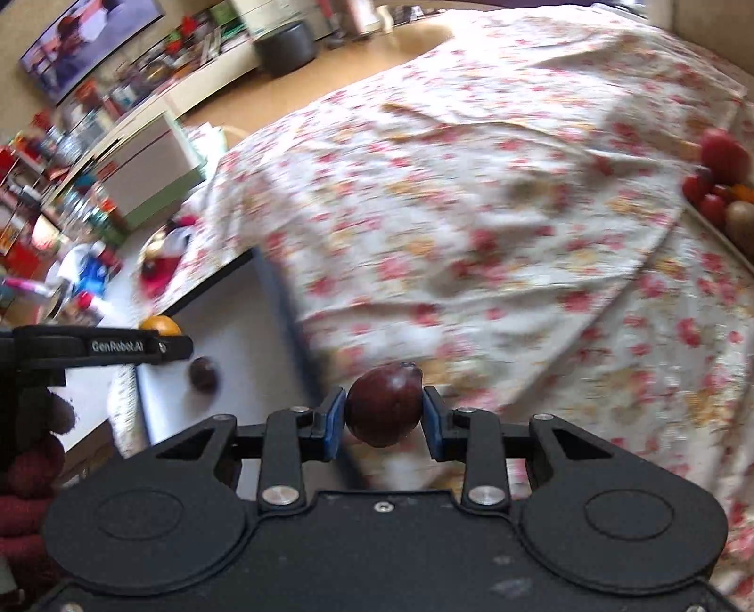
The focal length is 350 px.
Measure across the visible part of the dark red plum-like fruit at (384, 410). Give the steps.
True size ~ 3.2 cm
Edge pixels: (384, 364), (384, 447)
Apparent size = 447 - 364 = 83 px
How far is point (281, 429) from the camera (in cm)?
8.1
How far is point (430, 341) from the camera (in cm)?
27.3
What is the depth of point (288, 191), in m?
0.418
